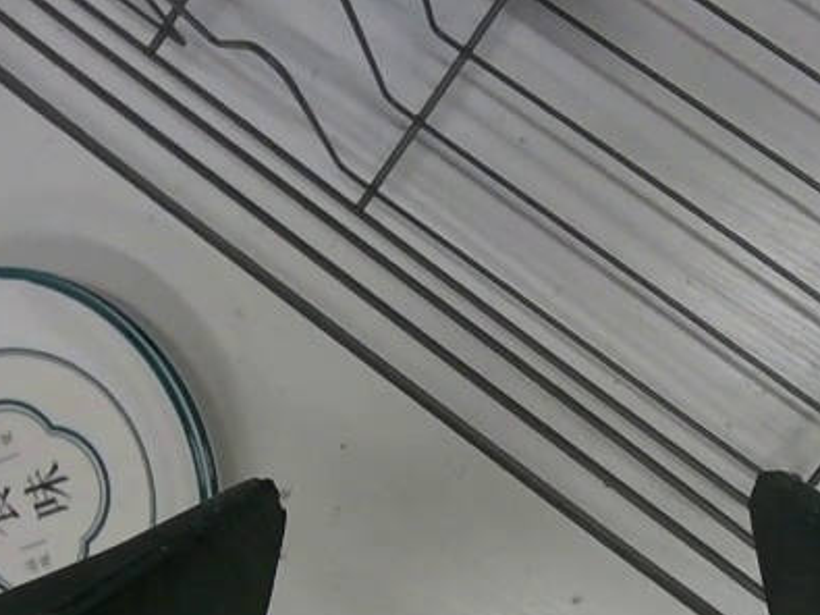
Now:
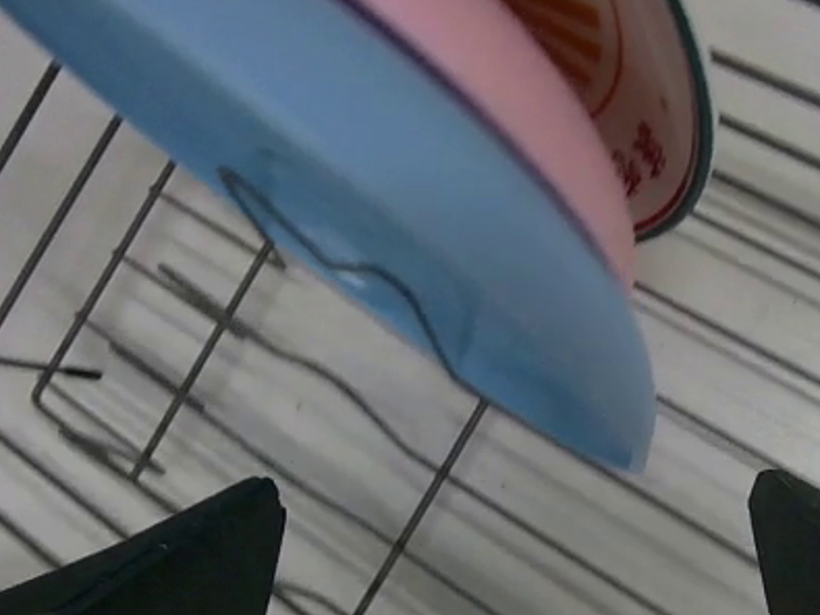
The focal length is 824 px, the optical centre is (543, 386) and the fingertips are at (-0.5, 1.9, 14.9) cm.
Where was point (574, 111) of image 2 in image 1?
out of view
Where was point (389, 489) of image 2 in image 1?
[415, 64]
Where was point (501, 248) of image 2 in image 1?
out of view
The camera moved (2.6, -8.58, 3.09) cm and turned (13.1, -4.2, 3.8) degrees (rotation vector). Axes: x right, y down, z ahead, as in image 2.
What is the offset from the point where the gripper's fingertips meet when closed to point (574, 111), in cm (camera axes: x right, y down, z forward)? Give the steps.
Match in image 1: out of view, so can't triangulate
Estimated depth ~ 16.1 cm
Right of the camera = (x - centre x) * depth / focal length = (574 - 543) * 16.1 / 824 = 0.6 cm
Down from the camera = (y - centre y) * depth / focal length = (111 - 386) * 16.1 / 824 = -5.4 cm
From the fingertips = (right, down, depth) - fingertips = (0.6, -5.4, 16.1) - (-0.5, 1.9, 14.9) = (1.1, -7.3, 1.2) cm
Is that point where the fingertips would close? no
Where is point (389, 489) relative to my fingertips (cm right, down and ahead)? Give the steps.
Match in image 1: (415, 64)
Lens distortion: small
Corrected for the turn = (415, 64) rotated by (-13.1, 4.2, -3.8) degrees = (468, 275)
Disparity in y = 275 - 489 = -214 px
Pixels from centre = 275 - 386 = -111 px
Depth = (focal length * move down - pixels from centre * move ahead) / disparity = (824 * (-8.58) - (-111) * 3.09) / (-214) = (-7069.92 - (-342.99)) / (-214) = -6726.93 / (-214) = 31.4 cm
Right of the camera = (x - centre x) * depth / focal length = (389 - 543) * 31.4 / 824 = -5.9 cm
Down from the camera = (y - centre y) * depth / focal length = (489 - 386) * 31.4 / 824 = 3.9 cm
From the fingertips = (right, down, depth) - fingertips = (-5.9, 3.9, 31.4) - (-0.5, 1.9, 14.9) = (-5.4, 2.0, 16.5) cm
Is that point where the fingertips would close? no
